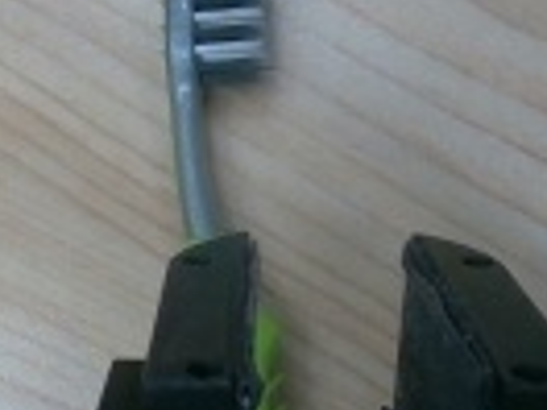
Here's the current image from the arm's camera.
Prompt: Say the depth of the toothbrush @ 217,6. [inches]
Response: 6in.

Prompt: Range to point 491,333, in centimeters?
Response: 8cm.

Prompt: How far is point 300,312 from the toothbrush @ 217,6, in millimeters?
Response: 54mm.

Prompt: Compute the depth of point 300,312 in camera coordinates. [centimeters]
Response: 15cm.

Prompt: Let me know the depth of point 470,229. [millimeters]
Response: 154mm.

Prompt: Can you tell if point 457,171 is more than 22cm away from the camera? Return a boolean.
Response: False

